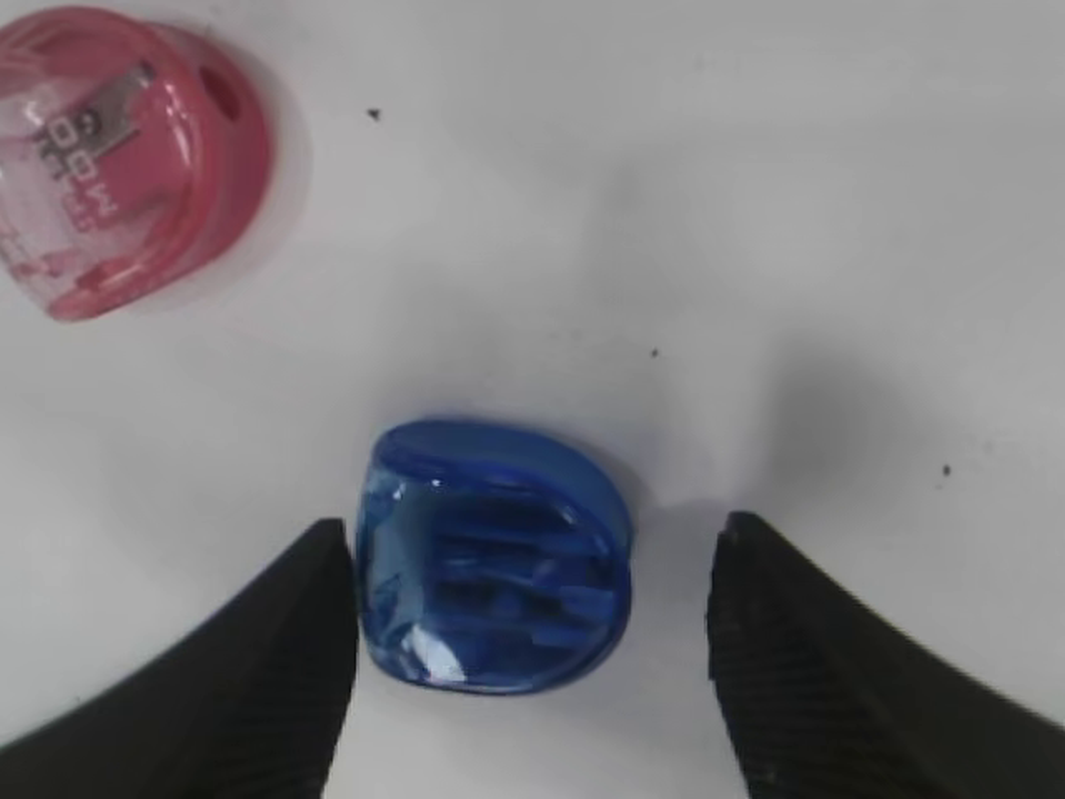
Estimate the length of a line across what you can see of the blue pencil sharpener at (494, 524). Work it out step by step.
True span ~ 3.9 cm
Edges: (490, 693), (498, 423)
Span in pixels = sqrt((498 - 490)**2 + (693 - 423)**2) = 270 px
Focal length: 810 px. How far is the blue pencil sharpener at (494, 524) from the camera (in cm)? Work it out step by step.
Depth = focal length * true span / span in pixels = 810 * 3.9 / 270 = 11.7 cm
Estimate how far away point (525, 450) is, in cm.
11.6
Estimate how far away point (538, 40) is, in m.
0.111
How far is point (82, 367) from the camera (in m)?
0.131
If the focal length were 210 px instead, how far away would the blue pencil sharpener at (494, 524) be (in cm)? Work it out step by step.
Depth = focal length * true span / span in pixels = 210 * 3.9 / 270 = 3.0 cm
